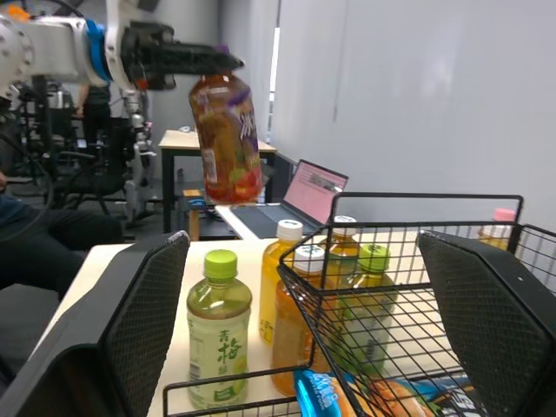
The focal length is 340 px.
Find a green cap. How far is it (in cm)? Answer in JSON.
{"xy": [373, 260], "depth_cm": 34.4}
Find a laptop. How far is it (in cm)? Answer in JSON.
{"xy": [315, 184], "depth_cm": 124.7}
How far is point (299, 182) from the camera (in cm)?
133.1
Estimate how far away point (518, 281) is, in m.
0.067
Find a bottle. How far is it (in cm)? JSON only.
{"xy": [290, 229], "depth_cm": 33.0}
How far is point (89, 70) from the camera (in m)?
0.335
